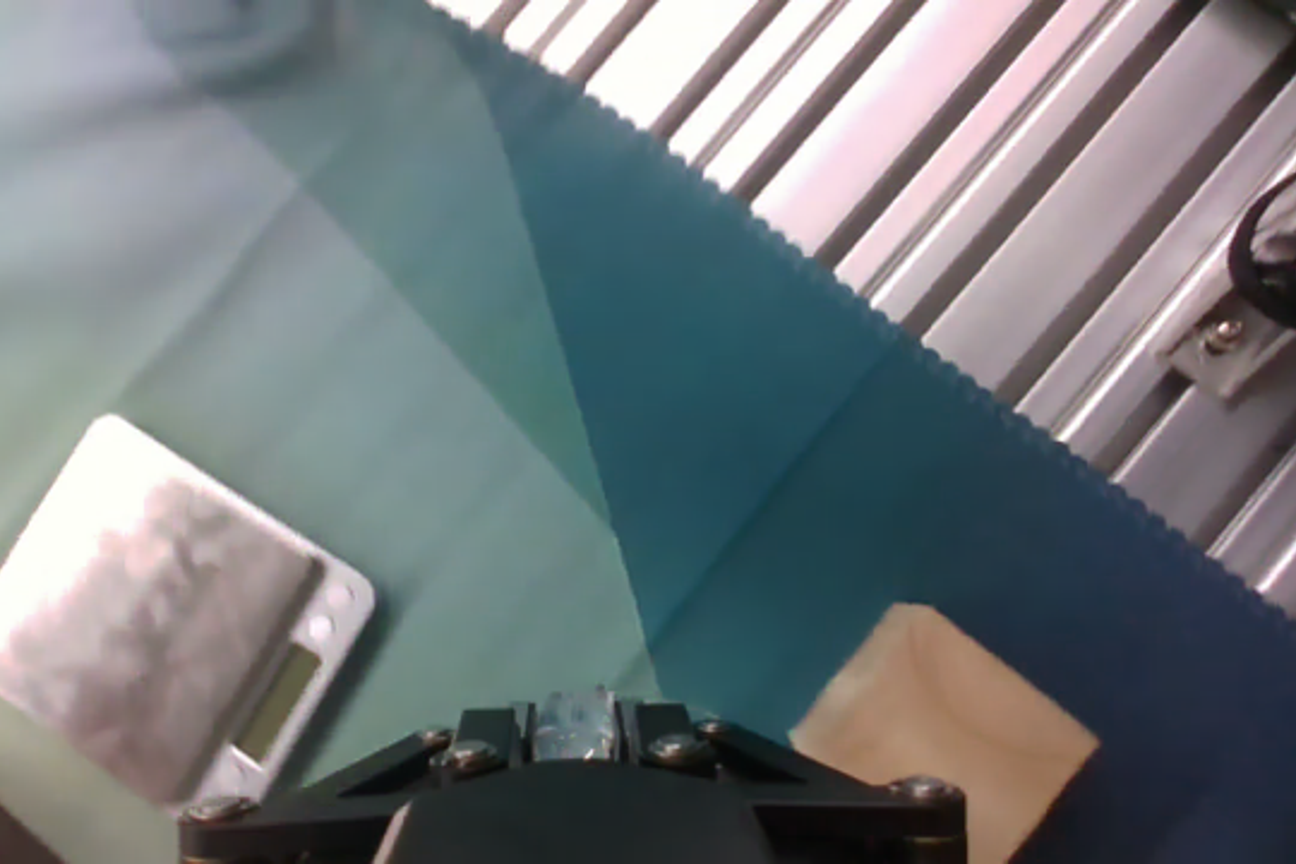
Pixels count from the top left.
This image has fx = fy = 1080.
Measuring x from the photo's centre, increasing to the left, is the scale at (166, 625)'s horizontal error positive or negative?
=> positive
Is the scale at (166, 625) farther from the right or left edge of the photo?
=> right
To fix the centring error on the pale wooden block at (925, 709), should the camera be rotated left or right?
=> right
